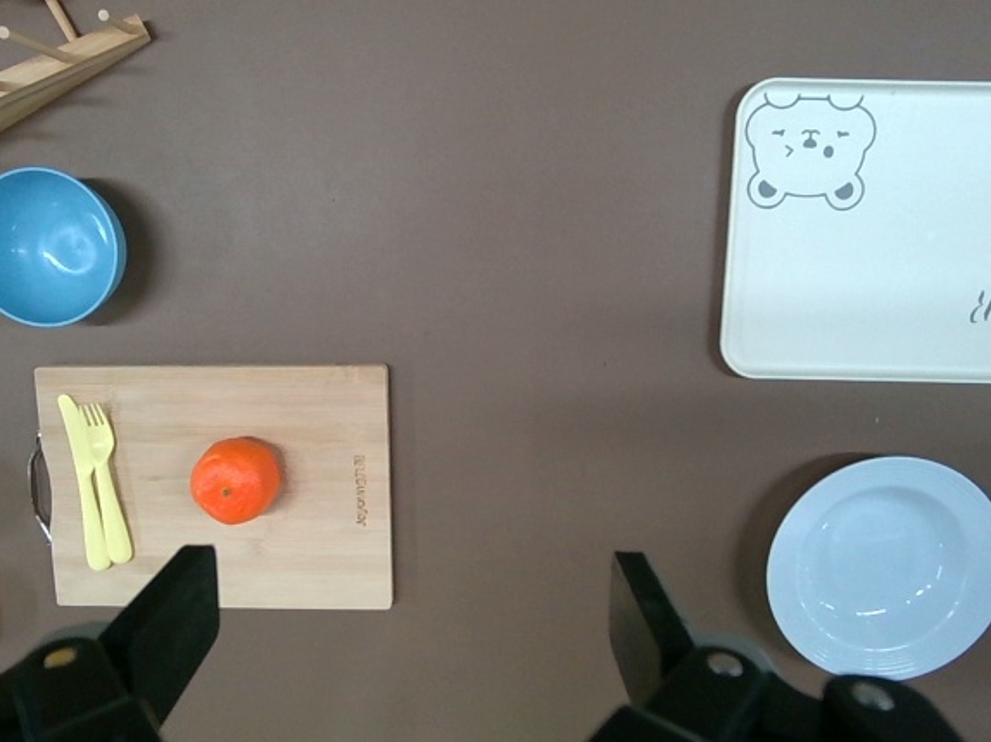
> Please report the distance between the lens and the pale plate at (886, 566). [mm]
638 millimetres
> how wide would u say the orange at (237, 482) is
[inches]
3.1 inches
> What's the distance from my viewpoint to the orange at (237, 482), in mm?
576 millimetres
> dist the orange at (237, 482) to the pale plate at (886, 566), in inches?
24.1 inches
